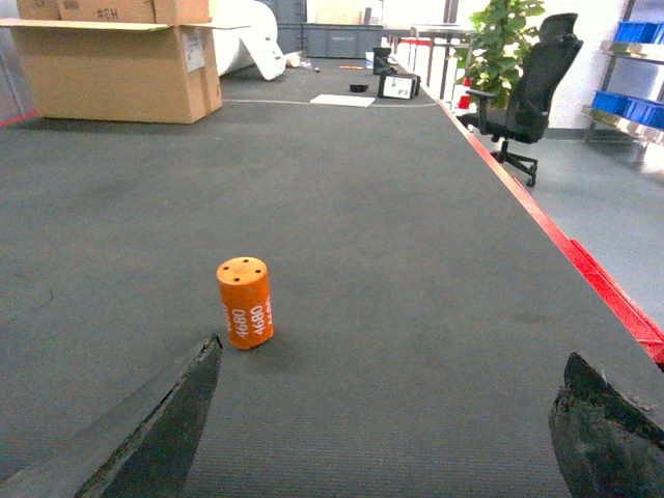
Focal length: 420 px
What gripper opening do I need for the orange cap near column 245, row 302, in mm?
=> 43 mm
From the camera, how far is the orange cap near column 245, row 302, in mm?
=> I'd say 377 mm.
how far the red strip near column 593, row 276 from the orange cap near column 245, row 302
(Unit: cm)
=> Just about 45.6 cm.
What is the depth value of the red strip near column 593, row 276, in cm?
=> I'd say 54.8 cm.
